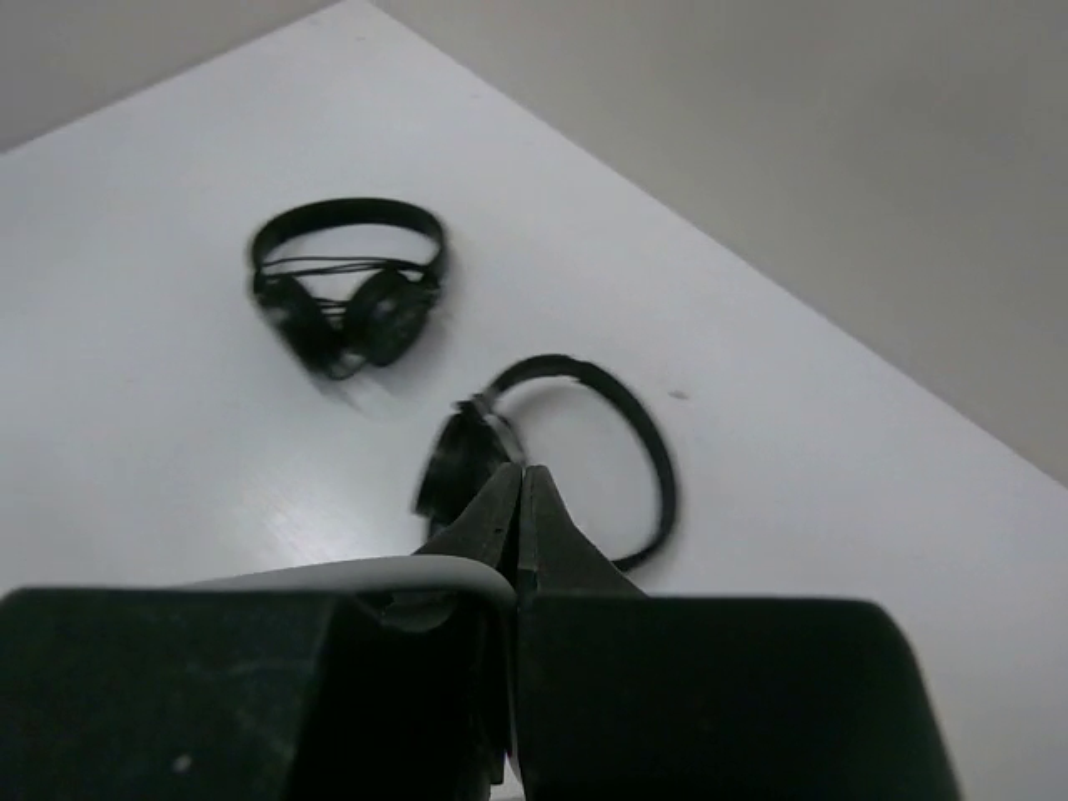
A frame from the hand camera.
(1) how wide the headphones @ (x=336, y=337) is?
Solution: 13.0 centimeters.
